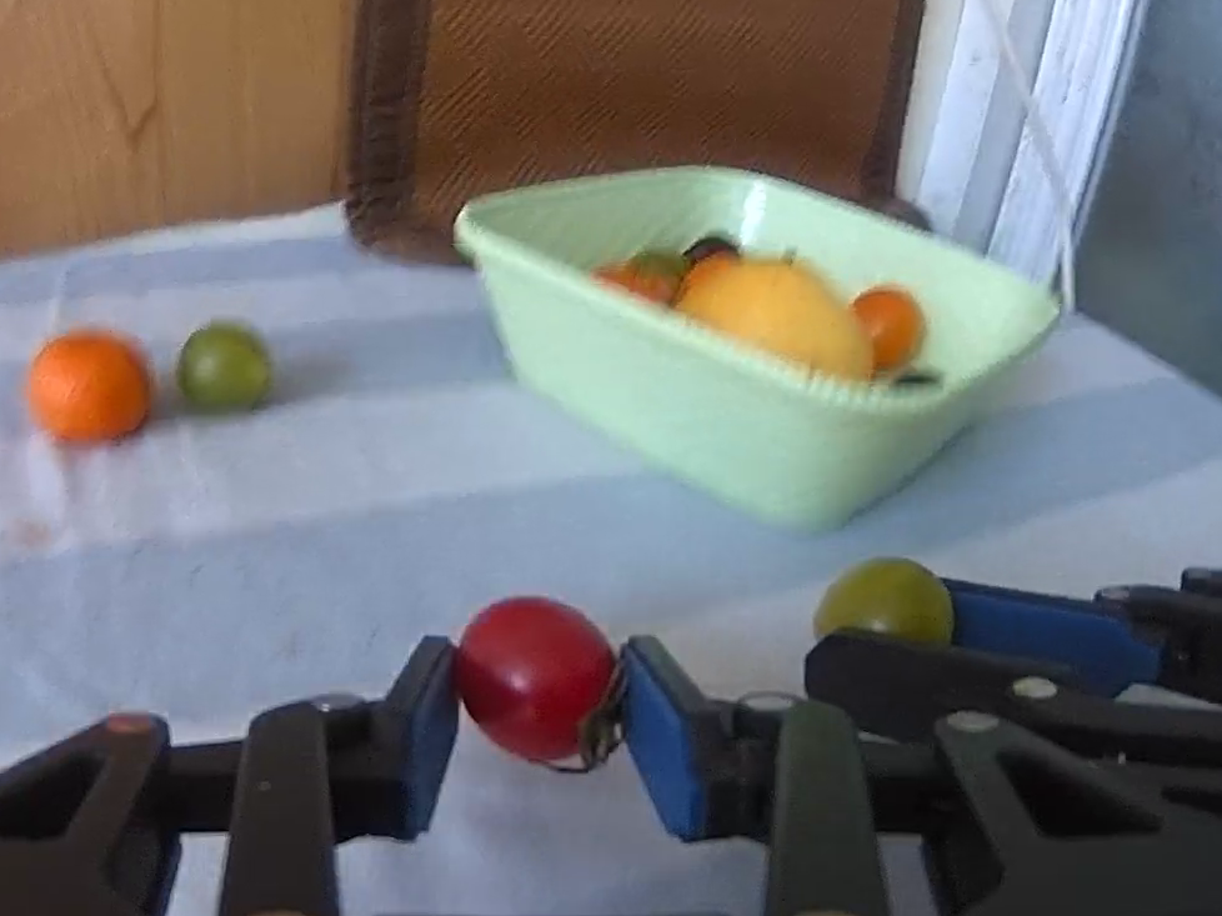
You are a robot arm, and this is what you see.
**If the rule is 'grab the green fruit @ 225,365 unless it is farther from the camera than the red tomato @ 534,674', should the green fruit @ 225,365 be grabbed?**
no

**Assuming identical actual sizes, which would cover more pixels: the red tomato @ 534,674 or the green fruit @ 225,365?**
the red tomato

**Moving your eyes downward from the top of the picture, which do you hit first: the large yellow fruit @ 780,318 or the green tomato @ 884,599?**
the large yellow fruit

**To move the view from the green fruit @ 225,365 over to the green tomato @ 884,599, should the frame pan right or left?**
right

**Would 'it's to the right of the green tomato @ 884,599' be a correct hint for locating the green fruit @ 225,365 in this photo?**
no

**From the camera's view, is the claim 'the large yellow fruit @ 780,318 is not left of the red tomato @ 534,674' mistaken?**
no

